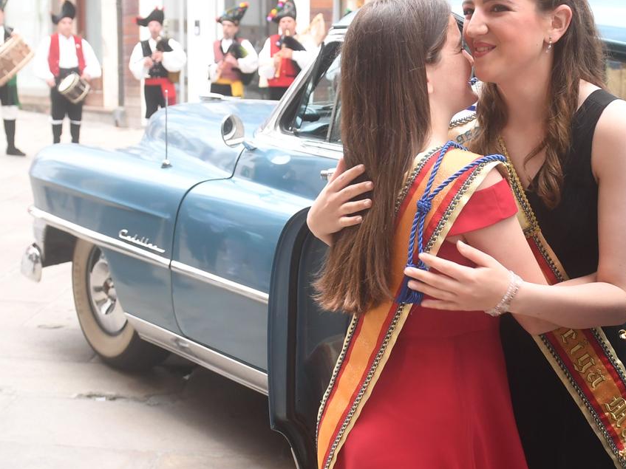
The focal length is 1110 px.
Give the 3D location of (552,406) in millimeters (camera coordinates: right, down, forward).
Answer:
(498, 358, 2272)

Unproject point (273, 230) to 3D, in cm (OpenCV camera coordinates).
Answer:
(-14, -1, 407)

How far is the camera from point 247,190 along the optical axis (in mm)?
4385

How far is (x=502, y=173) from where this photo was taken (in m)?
2.15

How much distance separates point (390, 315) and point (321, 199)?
253mm

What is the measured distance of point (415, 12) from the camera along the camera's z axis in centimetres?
199

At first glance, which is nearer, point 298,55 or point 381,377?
point 381,377

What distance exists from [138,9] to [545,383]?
61.1 ft

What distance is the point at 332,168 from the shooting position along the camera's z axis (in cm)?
408

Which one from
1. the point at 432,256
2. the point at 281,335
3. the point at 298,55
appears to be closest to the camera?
the point at 432,256

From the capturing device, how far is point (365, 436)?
2064 mm

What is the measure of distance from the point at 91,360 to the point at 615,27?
13.0ft

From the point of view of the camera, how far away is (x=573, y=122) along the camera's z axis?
2.13 meters

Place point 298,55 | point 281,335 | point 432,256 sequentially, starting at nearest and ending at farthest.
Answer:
point 432,256, point 281,335, point 298,55

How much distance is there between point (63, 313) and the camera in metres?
7.20

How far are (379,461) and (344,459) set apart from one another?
10 cm

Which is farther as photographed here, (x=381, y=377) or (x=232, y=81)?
(x=232, y=81)

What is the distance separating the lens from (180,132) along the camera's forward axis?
5.33 meters

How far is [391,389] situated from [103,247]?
3296 millimetres

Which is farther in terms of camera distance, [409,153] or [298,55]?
[298,55]

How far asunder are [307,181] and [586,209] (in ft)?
7.04

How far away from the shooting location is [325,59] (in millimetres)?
4330

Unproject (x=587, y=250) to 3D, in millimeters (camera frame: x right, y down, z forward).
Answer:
(540, 31, 2149)
